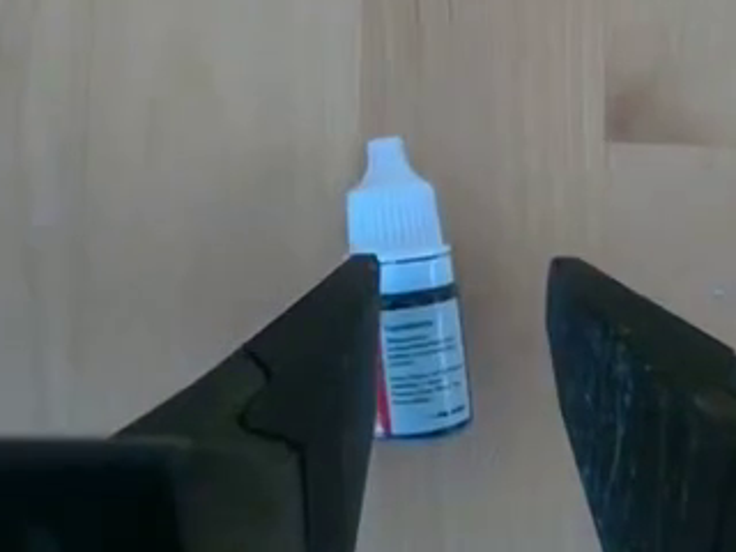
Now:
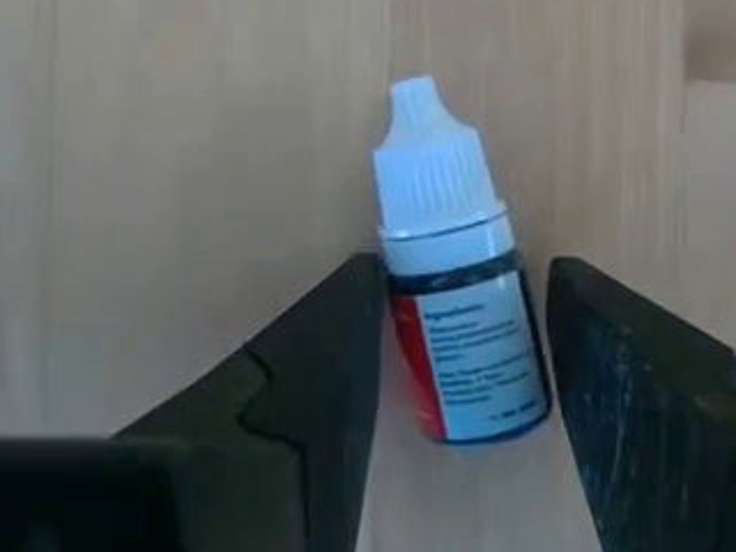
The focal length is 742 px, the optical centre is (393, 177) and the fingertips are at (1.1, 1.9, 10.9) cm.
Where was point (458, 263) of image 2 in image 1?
[411, 288]
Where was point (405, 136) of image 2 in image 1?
[375, 182]
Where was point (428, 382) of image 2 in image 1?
[382, 385]
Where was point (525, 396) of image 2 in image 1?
[456, 401]
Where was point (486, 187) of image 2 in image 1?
[435, 230]
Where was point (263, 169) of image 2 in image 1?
[256, 210]
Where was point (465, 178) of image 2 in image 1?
[419, 220]
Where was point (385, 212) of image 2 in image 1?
[352, 243]
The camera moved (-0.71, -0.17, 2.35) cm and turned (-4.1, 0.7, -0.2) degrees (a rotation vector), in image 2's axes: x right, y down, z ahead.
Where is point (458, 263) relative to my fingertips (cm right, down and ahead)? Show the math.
Match in image 1: (411, 288)
Lens distortion: small
Corrected for the turn = (411, 288) rotated by (4.1, -0.7, 0.2) degrees = (402, 234)
Parallax in x = 402 - 458 = -56 px
Pixels from centre = 402 - 393 = 9 px
Depth = (focal length * move right - pixels from centre * move ahead) / parallax = (742 * (-0.71) - 9 * 2.35) / (-56) = (-526.82 - 21.15) / (-56) = -547.97 / (-56) = 9.8 cm
Right of the camera = (x - centre x) * depth / focal length = (458 - 393) * 9.8 / 742 = 0.9 cm
Down from the camera = (y - centre y) * depth / focal length = (263 - 177) * 9.8 / 742 = 1.1 cm
Offset = (right, down, depth) - fingertips = (0.9, 1.1, 9.8) - (1.1, 1.9, 10.9) = (-0.2, -0.8, -1.1) cm
Between the fingers? maybe
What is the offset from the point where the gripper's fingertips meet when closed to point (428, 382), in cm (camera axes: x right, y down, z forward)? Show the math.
Match in image 1: (382, 385)
Lens distortion: small
Corrected for the turn = (382, 385) rotated by (4.1, -0.7, 0.2) degrees = (373, 329)
Parallax in x = 373 - 428 = -55 px
Pixels from centre = 373 - 393 = -20 px
Depth = (focal length * move right - pixels from centre * move ahead) / parallax = (742 * (-0.71) - (-20) * 2.35) / (-55) = (-526.82 - (-47)) / (-55) = -479.82 / (-55) = 8.7 cm
Right of the camera = (x - centre x) * depth / focal length = (428 - 393) * 8.7 / 742 = 0.4 cm
Down from the camera = (y - centre y) * depth / focal length = (382 - 177) * 8.7 / 742 = 2.4 cm
Offset = (right, down, depth) - fingertips = (0.4, 2.4, 8.7) - (1.1, 1.9, 10.9) = (-0.7, 0.5, -2.2) cm
Between the fingers? yes
